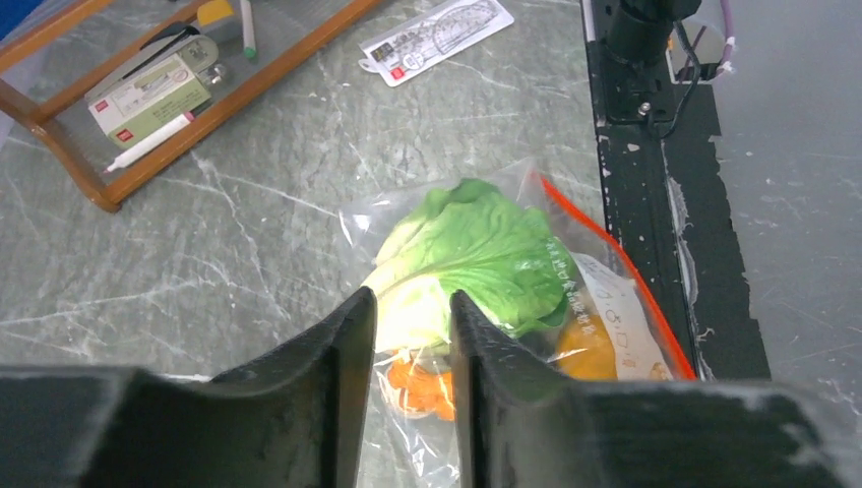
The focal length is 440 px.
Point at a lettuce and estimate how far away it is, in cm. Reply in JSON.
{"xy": [474, 244], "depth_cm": 33.3}
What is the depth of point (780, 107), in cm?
44.7
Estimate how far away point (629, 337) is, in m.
0.305
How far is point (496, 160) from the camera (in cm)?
46.0
